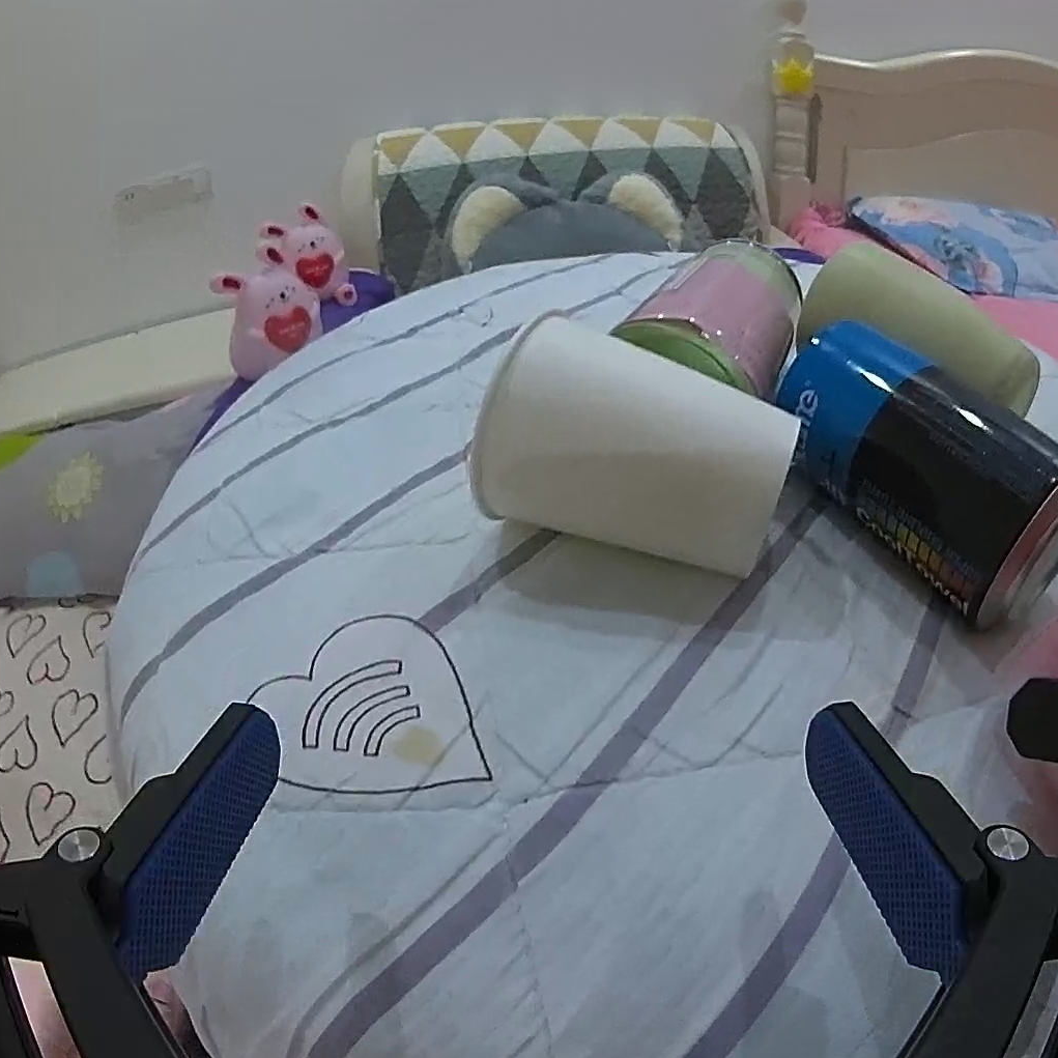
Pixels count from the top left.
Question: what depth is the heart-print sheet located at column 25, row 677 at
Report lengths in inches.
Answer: 26.9 in, roughly.

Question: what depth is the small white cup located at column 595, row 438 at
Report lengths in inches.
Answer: 6.9 in, roughly.

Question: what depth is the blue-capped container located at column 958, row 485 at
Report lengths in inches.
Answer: 6.3 in, roughly.

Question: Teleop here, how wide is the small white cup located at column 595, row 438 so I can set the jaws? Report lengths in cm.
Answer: Around 5.8 cm, I'd say.

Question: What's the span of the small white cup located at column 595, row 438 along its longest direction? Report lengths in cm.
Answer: Estimated 8.6 cm.

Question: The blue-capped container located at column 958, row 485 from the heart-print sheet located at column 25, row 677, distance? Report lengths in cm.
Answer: My estimate is 103.7 cm.

